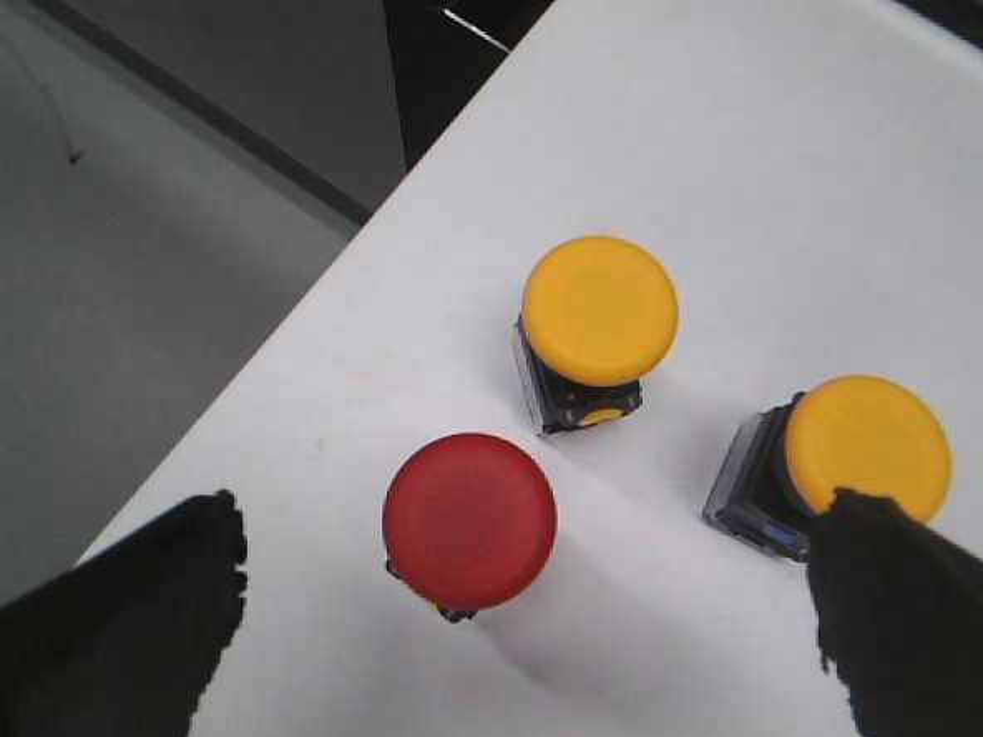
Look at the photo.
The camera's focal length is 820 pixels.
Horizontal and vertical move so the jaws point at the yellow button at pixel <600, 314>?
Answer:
1.7 centimeters to the right, 1.5 centimeters up.
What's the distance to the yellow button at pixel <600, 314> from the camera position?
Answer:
19.3 centimeters.
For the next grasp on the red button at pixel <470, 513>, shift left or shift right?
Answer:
Left.
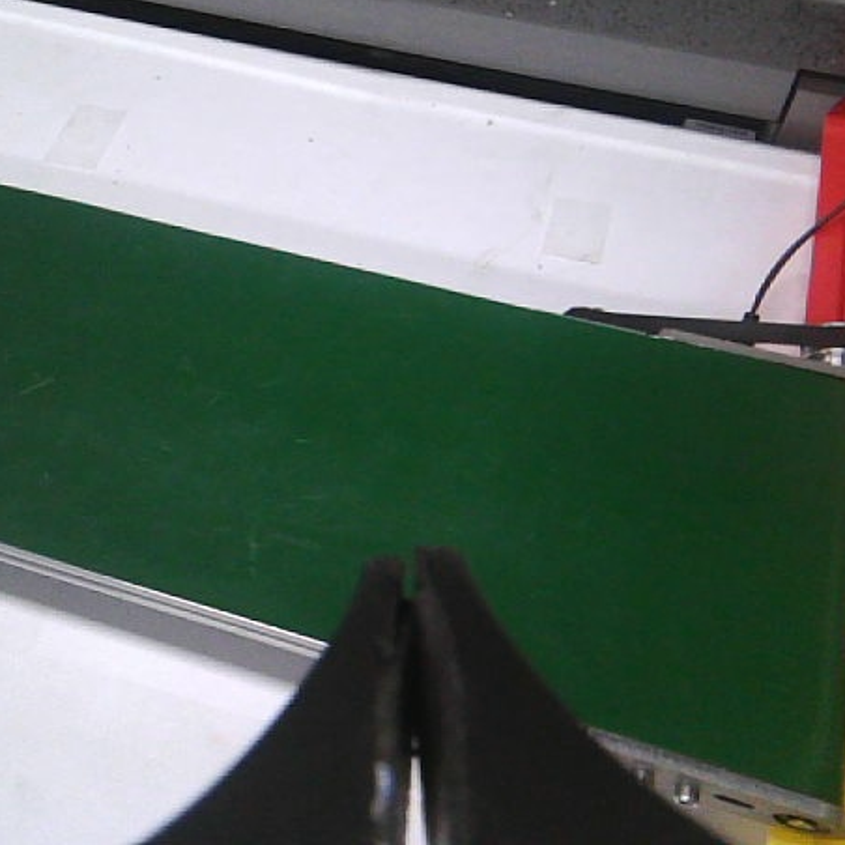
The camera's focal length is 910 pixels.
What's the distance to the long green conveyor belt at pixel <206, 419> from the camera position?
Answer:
33.7 centimeters.
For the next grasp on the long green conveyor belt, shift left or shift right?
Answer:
Left.
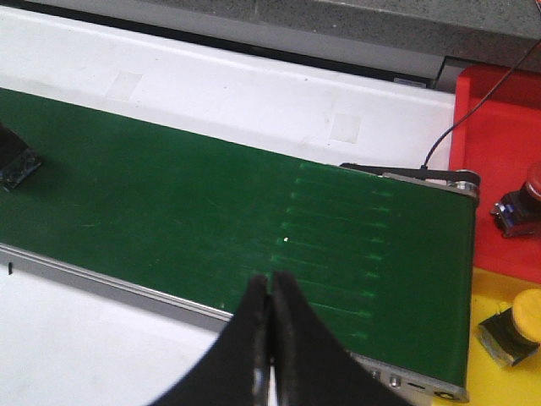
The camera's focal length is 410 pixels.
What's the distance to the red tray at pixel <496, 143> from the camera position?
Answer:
44.7 centimeters.
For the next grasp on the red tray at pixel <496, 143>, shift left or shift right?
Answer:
Right.
